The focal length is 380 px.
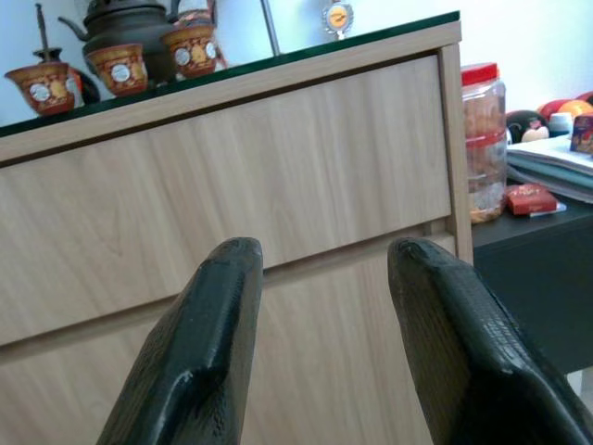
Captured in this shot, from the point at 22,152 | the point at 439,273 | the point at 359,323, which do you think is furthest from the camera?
the point at 359,323

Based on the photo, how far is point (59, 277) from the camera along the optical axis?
333 mm

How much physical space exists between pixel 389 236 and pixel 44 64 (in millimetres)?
344

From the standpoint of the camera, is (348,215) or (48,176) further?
(348,215)

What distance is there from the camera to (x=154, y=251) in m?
0.338

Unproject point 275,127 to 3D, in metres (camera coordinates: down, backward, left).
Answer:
(-0.082, -0.317, 0.019)

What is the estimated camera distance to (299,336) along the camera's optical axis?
0.401 m

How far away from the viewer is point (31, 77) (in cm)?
31.5

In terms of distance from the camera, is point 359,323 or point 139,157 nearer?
point 139,157

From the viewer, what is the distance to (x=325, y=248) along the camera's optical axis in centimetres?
36.8

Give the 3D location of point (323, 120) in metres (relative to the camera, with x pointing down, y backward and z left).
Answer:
(-0.089, -0.322, -0.022)

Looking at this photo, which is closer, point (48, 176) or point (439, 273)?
point (439, 273)

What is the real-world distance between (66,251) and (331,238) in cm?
23.5

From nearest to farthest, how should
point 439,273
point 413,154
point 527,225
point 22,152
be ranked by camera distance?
1. point 439,273
2. point 22,152
3. point 413,154
4. point 527,225

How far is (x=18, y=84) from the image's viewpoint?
12.52 inches

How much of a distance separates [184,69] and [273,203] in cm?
14.6

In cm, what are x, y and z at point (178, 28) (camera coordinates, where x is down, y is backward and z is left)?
(-17.0, -32.5, 10.3)

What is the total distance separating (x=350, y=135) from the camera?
0.331 metres

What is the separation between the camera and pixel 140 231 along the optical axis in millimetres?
329

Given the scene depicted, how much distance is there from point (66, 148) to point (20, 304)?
151 mm

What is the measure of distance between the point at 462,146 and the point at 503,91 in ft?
1.195

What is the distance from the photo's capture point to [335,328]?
0.405 metres

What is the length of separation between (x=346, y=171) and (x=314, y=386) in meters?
0.247
